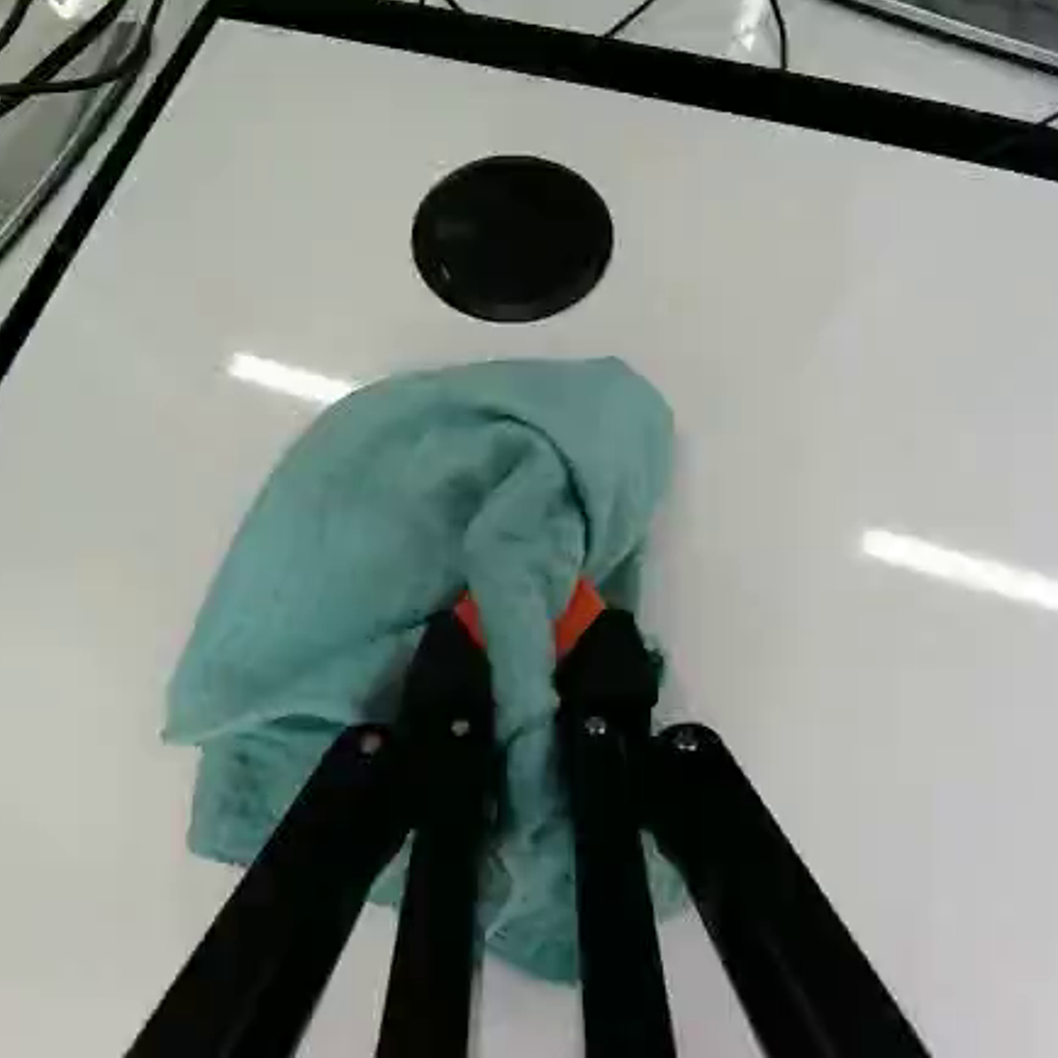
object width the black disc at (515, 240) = 3.5 inches
